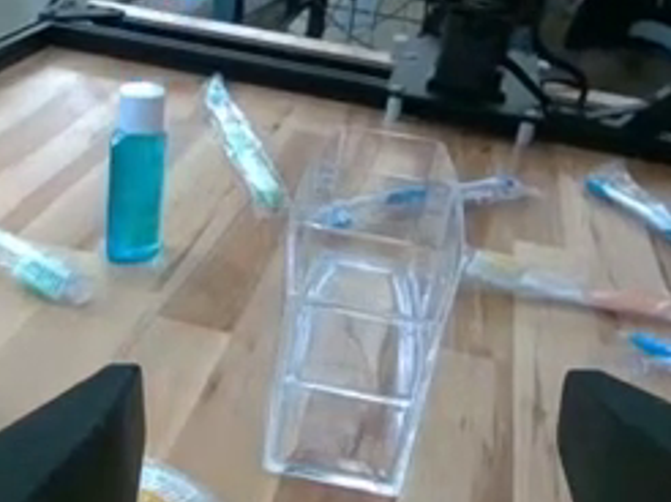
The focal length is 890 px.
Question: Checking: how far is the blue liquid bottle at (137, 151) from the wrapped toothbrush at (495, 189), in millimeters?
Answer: around 283 mm

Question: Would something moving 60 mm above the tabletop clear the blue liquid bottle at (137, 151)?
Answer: no

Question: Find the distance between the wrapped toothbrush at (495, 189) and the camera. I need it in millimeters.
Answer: around 615 mm

